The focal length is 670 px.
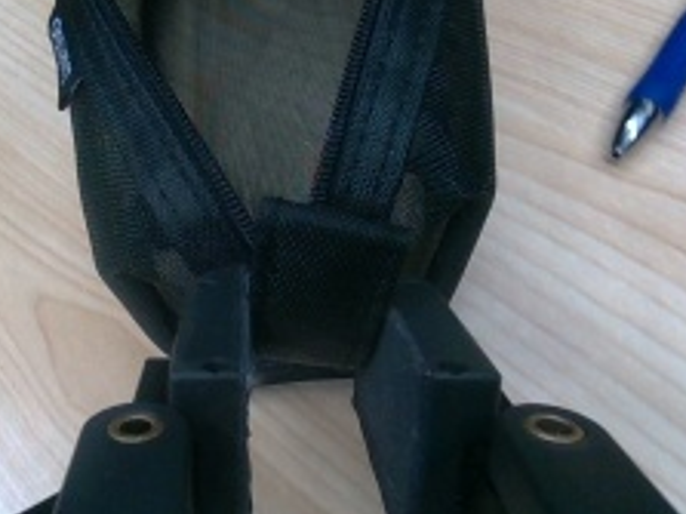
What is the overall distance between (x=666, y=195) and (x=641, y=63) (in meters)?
0.047

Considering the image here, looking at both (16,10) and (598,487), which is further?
(16,10)

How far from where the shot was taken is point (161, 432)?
68 millimetres

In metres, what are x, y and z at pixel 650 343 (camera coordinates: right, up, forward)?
(0.067, -0.020, 0.160)

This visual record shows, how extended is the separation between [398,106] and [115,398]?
0.337 feet

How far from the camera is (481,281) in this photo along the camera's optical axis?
0.554ft

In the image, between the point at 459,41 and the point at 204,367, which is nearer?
the point at 204,367

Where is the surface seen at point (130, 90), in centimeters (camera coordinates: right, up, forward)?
(-3.1, 2.4, 9.6)

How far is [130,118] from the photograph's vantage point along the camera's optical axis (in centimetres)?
9.5

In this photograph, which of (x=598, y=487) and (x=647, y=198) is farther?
(x=647, y=198)

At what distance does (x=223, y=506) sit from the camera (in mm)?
74

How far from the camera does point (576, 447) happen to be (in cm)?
7.2

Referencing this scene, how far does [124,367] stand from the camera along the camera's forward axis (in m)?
0.158

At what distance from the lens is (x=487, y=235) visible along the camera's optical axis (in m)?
0.176

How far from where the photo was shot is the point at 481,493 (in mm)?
80

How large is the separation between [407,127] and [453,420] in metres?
0.038

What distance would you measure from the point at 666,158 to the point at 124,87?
0.146 metres

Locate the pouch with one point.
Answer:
(266, 78)
